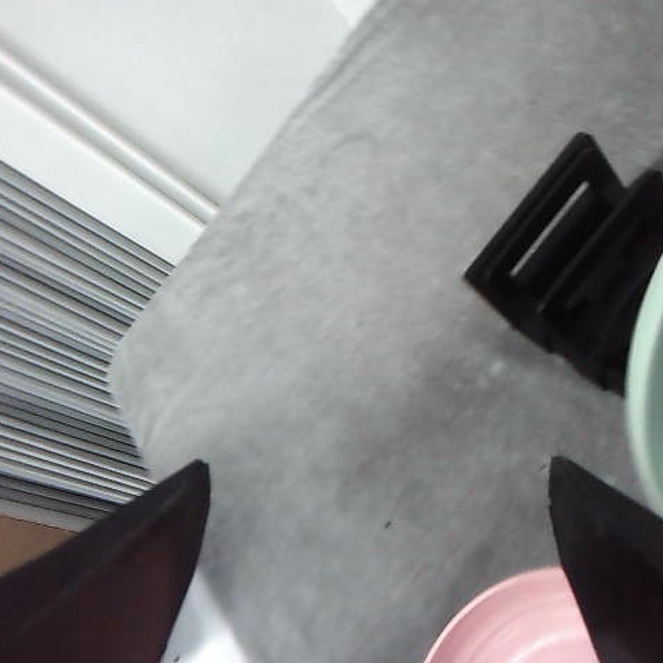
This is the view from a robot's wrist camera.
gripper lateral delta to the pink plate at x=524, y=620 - 3.2 inches to the right.
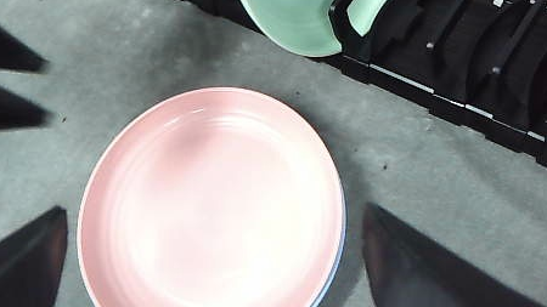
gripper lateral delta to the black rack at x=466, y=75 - 7.1 inches to the right.
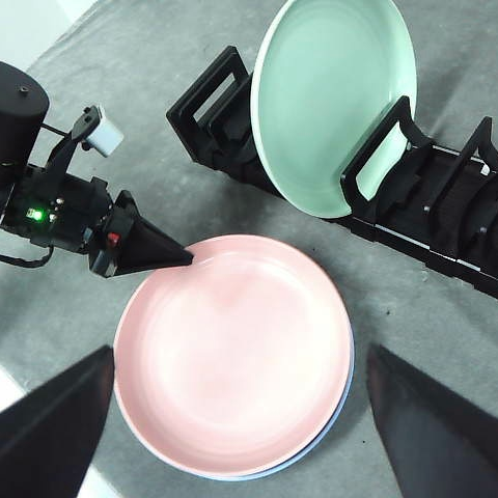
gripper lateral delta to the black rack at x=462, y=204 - 7.7 inches to the right.
